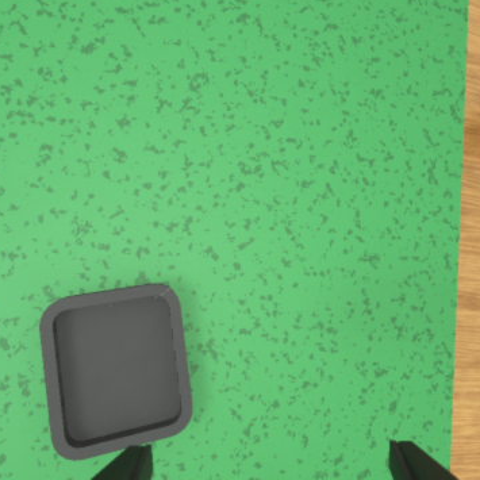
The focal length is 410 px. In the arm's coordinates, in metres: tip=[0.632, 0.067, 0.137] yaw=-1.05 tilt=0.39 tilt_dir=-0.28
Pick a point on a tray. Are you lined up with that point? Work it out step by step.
Tray: pixel (115, 369)
Where the gripper would land: (207, 352)
Error right in the picture ≈ -0.059 m
Error up in the picture ≈ -0.006 m
Picture right, in the arm's axes = (cos(yaw), sin(yaw)) = (cos(-1.05), sin(-1.05)) = (0.498, -0.867)
Picture up, in the arm's axes = (-sin(yaw), cos(yaw)) = (0.867, 0.498)
Move = error right × picture right + error up × picture up = -0.059 × (0.498, -0.867) + (-0.006) × (0.867, 0.498) = (-0.035, 0.048) m
Goal = tip + move = (0.632, 0.067) + (-0.035, 0.048) = (0.597, 0.115) m
Length of the move = √((-0.035)² + 0.048²) = 0.059 m
Lined up (within 0.02 m)? 0.059 ≥ 0.02, so no
